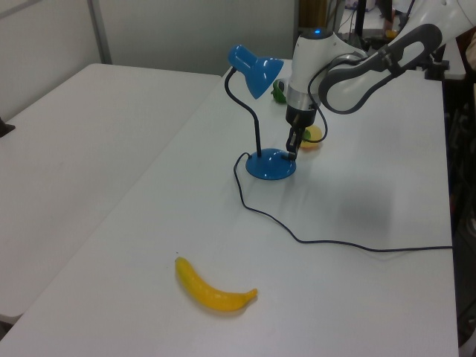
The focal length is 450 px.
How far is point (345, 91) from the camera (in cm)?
92.8
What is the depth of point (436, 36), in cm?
85.3
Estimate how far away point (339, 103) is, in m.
0.944
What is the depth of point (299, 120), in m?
1.107
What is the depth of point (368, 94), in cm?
93.4
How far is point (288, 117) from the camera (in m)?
1.123
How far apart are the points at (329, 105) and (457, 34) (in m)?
0.275
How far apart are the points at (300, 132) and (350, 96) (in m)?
0.238
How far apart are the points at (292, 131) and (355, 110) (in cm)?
20.3
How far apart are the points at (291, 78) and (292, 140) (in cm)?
15.6
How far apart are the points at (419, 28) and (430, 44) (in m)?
0.037
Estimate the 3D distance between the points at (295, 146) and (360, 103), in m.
0.227
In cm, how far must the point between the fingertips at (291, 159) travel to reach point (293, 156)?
2.6
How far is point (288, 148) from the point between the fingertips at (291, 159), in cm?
8.8
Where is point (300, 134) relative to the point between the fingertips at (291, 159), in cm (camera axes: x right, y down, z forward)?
1.3, -5.9, -8.1
